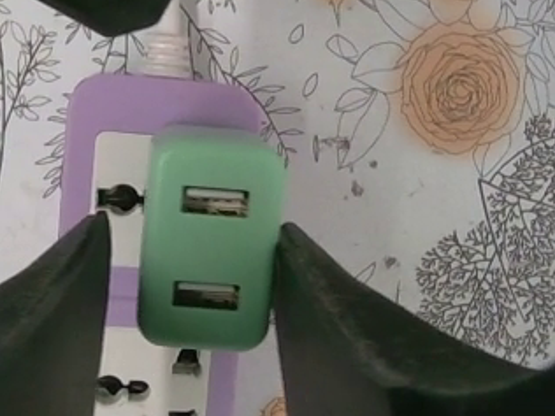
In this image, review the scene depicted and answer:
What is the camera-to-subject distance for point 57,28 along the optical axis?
0.187 m

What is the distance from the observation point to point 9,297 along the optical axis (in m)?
0.095

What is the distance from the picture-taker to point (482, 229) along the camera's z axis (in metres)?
0.228

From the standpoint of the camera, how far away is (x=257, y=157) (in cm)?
12.8

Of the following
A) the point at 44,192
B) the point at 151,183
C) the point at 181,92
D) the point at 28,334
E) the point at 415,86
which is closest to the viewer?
the point at 28,334

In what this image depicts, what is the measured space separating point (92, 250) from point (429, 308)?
13.7 centimetres

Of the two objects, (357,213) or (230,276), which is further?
(357,213)

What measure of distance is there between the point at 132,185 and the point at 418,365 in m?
0.109

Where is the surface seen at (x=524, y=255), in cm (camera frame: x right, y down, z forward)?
(7.8, 1.5, 23.3)

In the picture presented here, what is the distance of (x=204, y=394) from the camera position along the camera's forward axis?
0.183m

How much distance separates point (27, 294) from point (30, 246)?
0.106 m

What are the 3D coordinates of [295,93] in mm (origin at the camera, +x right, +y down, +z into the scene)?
(5, -34, 206)

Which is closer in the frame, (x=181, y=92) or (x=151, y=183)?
(x=151, y=183)

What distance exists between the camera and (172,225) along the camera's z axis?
12.8cm

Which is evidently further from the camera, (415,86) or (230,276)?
(415,86)

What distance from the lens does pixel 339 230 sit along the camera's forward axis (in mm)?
217

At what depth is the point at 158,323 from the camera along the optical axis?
132 mm

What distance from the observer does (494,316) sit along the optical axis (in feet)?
0.769

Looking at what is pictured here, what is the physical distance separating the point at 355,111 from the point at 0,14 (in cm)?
10.8

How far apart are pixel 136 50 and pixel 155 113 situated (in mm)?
35

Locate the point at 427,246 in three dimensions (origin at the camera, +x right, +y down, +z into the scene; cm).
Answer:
(4.6, 1.2, 22.5)

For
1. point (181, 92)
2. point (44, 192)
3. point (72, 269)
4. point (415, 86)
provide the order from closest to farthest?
point (72, 269) < point (181, 92) < point (44, 192) < point (415, 86)

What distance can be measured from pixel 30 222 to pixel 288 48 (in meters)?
0.091
